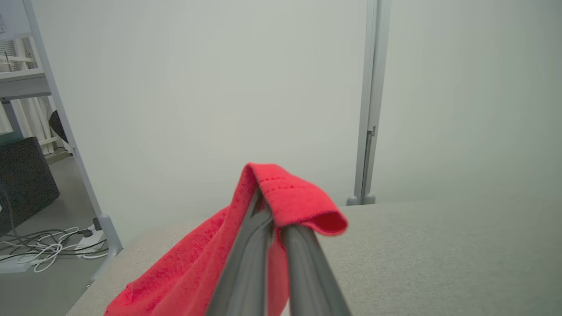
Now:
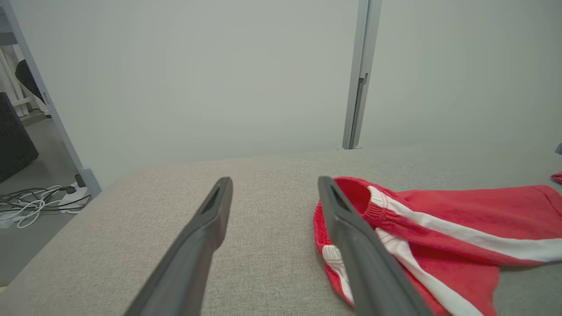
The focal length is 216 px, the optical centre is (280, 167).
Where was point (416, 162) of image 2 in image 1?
[430, 225]
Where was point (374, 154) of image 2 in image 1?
[386, 215]
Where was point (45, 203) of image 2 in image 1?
[62, 247]
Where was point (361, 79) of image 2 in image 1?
[369, 131]
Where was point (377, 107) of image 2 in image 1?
[386, 157]
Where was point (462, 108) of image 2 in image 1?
[472, 155]
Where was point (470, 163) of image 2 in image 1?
[485, 226]
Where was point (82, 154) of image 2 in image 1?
[103, 202]
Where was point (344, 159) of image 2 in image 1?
[356, 220]
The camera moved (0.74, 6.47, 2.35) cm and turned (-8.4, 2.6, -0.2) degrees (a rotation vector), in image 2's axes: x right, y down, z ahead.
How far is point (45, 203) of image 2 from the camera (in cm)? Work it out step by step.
Match in image 1: (62, 247)
Lens distortion: too large to triangulate
Depth ≈ 95.5 cm
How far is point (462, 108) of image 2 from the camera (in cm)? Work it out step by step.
Match in image 1: (472, 155)
Lens distortion: too large to triangulate
Depth ≈ 79.0 cm
